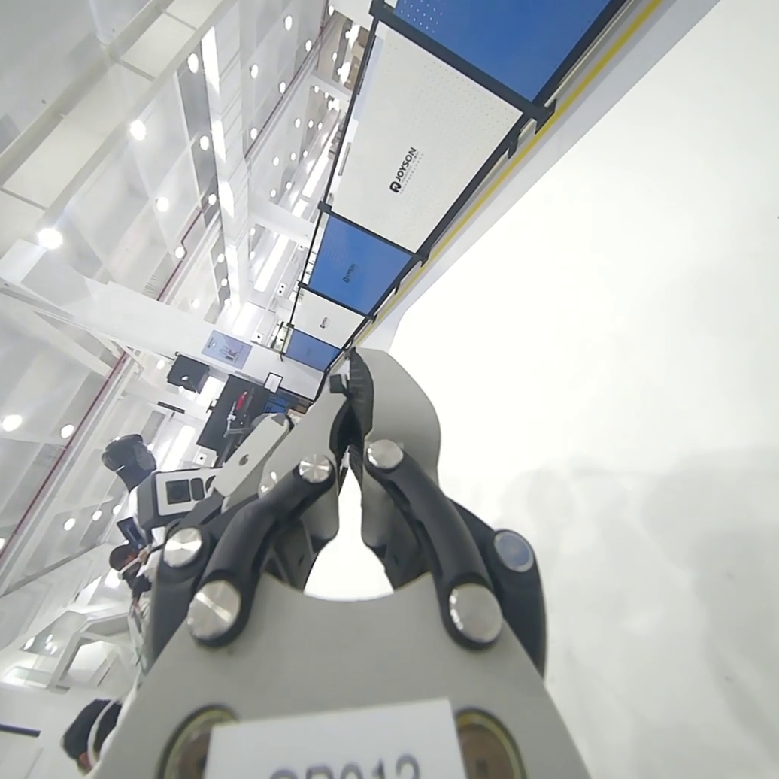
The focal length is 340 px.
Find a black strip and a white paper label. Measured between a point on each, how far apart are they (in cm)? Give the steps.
Black strip: pixel (22, 732), depth ≈ 383.8 cm
White paper label: pixel (402, 748), depth ≈ 4.7 cm
Difference in the image plane ≈ 568.5 cm
Depth difference = 383.8 - 4.7 = 379.1 cm
Total distance = sqrt(difference in the image plane^2 + depth difference^2) = sqrt(568.5^2 + 379.1^2) = 683.3 cm
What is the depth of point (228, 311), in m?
6.175
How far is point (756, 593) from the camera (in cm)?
11.5
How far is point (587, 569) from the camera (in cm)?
17.1
